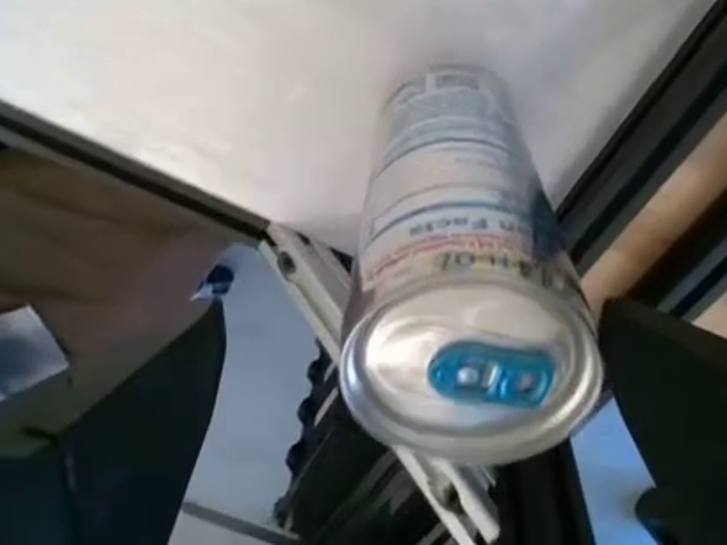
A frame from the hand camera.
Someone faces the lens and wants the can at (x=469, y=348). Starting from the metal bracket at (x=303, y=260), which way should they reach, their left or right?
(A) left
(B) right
A
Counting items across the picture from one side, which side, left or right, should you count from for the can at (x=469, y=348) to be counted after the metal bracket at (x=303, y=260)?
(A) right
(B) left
B
